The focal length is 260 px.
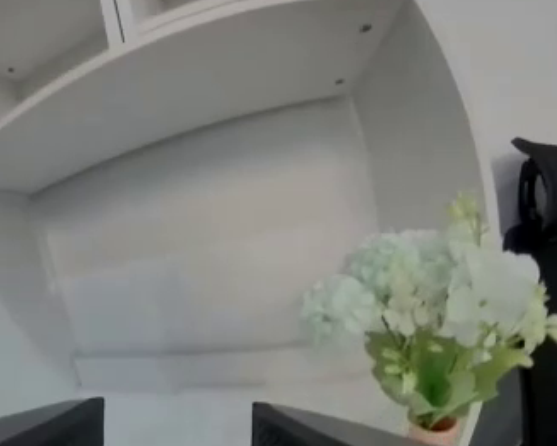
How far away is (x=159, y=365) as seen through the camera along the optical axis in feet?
1.40

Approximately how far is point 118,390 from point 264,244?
45.6cm

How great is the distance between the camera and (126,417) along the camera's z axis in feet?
1.06

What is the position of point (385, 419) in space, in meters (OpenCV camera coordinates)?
(0.174, 0.259, 0.313)

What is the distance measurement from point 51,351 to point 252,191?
548mm

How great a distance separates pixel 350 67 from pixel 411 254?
342 mm

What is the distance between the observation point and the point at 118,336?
0.44m

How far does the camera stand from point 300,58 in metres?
0.34

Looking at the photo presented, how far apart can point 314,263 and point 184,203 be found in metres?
0.26

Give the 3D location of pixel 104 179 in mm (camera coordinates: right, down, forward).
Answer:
(-342, -106, 452)

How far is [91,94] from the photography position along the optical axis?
247 mm

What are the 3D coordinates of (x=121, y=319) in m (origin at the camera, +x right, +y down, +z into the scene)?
(-0.320, 0.198, 0.443)

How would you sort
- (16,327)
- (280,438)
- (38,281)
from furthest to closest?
(38,281), (16,327), (280,438)

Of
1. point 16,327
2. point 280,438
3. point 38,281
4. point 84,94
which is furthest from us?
point 38,281

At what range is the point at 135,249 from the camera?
45.2 centimetres

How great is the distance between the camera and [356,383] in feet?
1.34

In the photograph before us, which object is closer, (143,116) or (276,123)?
(143,116)

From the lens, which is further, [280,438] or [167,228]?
[167,228]

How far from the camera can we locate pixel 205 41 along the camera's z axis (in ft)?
0.82

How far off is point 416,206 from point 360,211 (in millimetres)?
129

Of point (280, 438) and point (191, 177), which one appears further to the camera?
point (191, 177)

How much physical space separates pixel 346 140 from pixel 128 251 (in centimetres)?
45.8

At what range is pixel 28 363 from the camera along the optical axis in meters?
0.29
